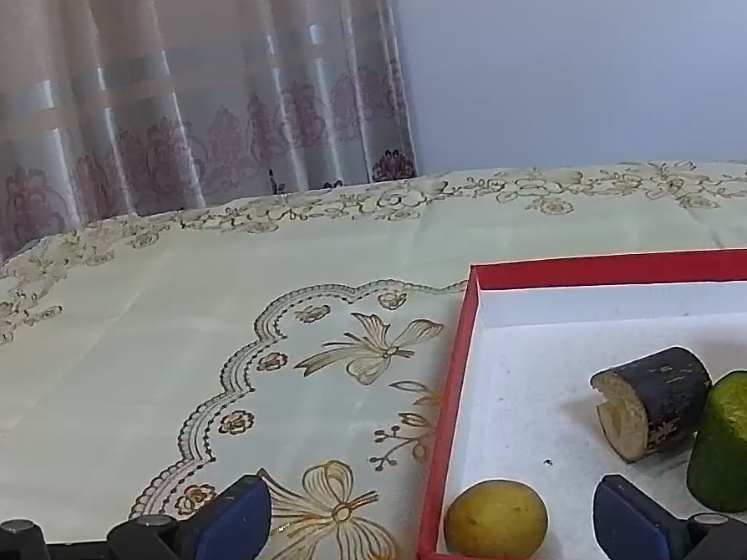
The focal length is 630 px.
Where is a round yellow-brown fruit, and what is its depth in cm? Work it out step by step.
Pixel: (496, 520)
Endpoints: (444, 519), (547, 519)
Apparent size = 547 − 444 = 103 px
Actual size ≈ 3.2 cm
Distance = focal length × actual size / apparent size = 630 × 3.2 / 103 = 19.6 cm
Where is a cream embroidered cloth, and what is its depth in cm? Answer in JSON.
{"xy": [139, 362], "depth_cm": 34.6}
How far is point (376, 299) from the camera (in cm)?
37.8
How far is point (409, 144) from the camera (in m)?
1.34
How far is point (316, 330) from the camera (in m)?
0.35
